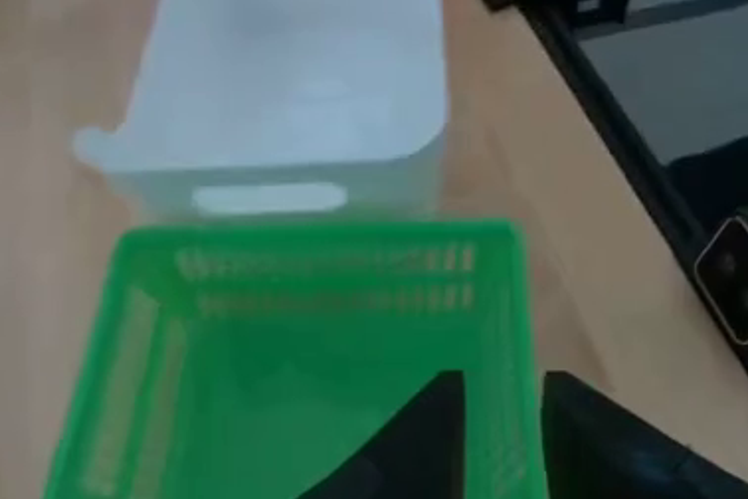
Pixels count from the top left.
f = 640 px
| left or right from the gripper to the green basket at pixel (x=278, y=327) | left |
| the green basket forward separation from the jaw tips along the gripper's pointing direction | 16.7 cm |
